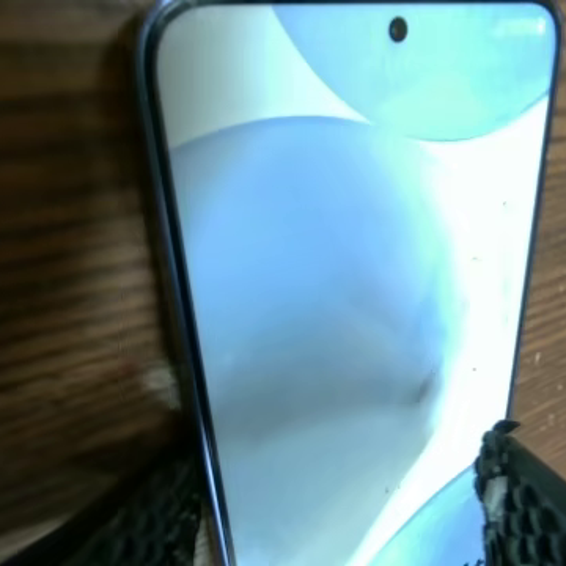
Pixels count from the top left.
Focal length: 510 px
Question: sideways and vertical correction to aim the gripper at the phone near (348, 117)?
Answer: right 5 mm and up 60 mm

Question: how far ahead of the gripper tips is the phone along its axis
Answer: about 13 mm

